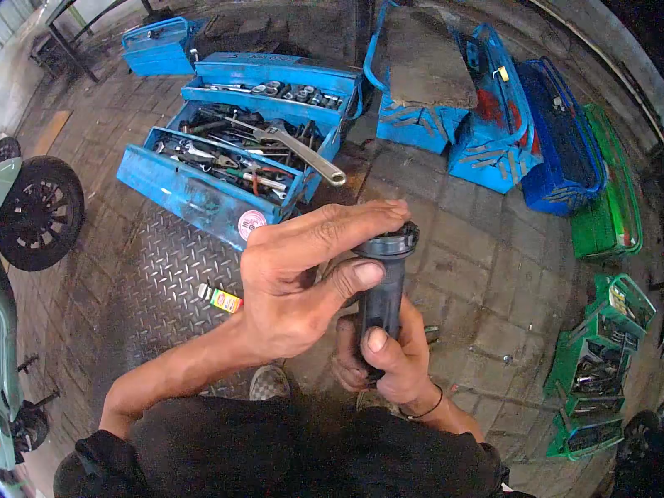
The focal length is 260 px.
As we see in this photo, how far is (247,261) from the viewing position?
0.472ft

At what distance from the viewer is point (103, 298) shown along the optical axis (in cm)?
58.2

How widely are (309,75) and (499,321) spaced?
84.4 centimetres

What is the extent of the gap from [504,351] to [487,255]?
0.896 feet

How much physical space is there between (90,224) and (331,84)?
3.259ft

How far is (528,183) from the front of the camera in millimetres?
606

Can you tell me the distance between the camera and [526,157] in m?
0.460

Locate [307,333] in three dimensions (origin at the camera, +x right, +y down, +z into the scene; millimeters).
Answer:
(-14, 52, 150)

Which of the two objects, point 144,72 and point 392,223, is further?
point 144,72

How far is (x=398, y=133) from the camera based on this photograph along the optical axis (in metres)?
0.643

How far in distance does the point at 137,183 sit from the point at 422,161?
789 mm

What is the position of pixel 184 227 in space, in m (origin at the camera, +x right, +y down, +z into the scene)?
(-0.419, -0.061, 0.646)

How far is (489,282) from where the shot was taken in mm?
604

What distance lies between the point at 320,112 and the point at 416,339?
56.6 centimetres

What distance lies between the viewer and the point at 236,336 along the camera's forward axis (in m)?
0.185

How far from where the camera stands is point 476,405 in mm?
512

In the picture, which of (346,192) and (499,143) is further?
(346,192)

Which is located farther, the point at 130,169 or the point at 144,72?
the point at 144,72

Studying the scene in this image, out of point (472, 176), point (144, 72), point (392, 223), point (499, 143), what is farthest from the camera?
point (144, 72)

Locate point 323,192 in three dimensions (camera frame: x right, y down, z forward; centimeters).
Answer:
(-2.1, -14.9, 66.6)

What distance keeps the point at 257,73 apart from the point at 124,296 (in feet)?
2.602

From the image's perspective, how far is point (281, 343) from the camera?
160 millimetres

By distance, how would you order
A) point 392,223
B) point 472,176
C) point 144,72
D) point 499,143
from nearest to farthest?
point 392,223 < point 499,143 < point 472,176 < point 144,72
